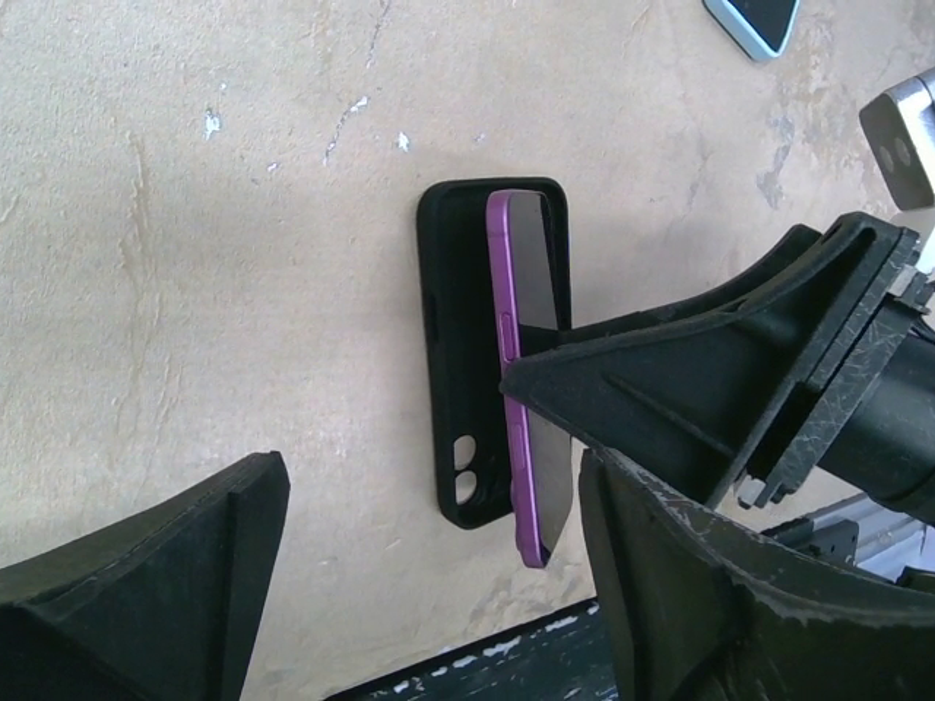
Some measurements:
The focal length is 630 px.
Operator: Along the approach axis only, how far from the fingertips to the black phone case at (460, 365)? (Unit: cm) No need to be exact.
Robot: Still 10 cm.
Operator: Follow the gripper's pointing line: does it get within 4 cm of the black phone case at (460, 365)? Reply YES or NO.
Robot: NO
